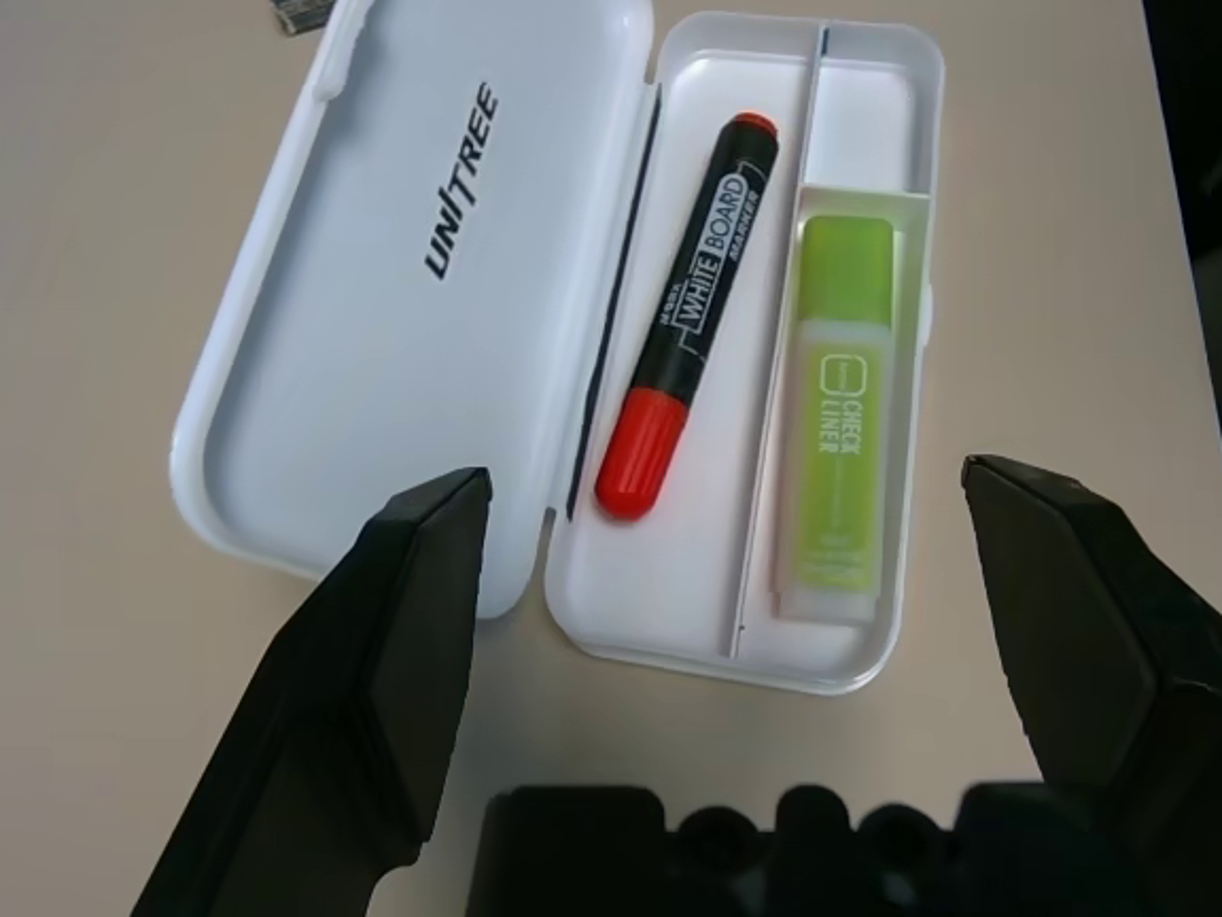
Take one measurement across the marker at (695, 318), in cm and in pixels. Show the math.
Actual size ≈ 1.6 cm
Edge pixels: (661, 306), (717, 326)
Size in the image = √((717 - 661)² + (326 - 306)²) = 59 px
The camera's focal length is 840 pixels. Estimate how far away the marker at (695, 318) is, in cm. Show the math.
Distance = focal length · actual size / size in the image = 840 · 1.6 / 59 = 22.8 cm
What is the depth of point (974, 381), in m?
0.23
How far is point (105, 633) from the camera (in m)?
0.21
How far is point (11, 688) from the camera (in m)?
0.20
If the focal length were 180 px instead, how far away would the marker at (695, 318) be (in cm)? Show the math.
Distance = focal length · actual size / size in the image = 180 · 1.6 / 59 = 4.9 cm
